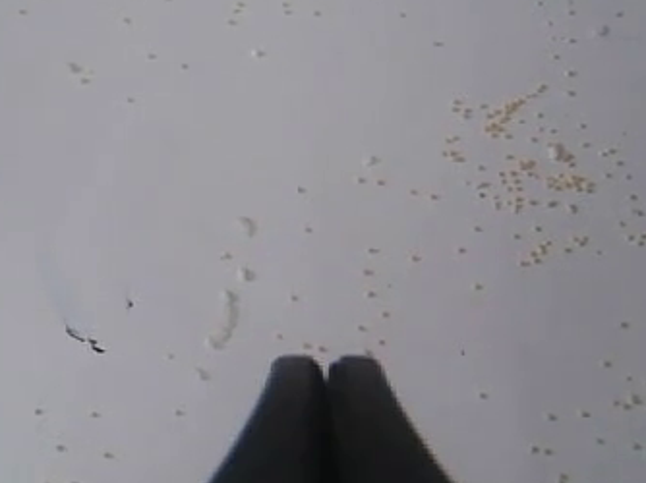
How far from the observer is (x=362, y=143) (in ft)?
1.023

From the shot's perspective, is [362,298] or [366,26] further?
[366,26]

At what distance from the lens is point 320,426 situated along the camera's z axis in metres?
0.098

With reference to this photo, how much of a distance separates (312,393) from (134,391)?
198 mm

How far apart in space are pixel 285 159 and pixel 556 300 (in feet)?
0.318

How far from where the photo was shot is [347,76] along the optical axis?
12.48 inches

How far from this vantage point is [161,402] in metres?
0.292

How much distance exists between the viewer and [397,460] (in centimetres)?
9.2

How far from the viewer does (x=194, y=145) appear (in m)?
0.310

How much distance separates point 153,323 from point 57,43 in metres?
0.102

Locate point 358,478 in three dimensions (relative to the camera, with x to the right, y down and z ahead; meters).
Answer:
(0.003, 0.021, 0.089)

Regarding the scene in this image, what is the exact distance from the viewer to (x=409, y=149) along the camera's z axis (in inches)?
12.27

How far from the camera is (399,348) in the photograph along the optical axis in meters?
0.298

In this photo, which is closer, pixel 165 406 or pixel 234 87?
pixel 165 406

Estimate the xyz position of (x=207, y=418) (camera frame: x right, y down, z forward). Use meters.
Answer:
(-0.035, 0.053, 0.292)

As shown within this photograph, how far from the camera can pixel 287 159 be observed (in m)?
0.310

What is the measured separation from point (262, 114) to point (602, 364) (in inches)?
5.25

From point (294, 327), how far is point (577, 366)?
0.287 ft

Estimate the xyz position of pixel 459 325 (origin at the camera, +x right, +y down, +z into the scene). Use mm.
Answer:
(42, 26, 299)

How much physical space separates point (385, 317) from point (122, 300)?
8.2 centimetres
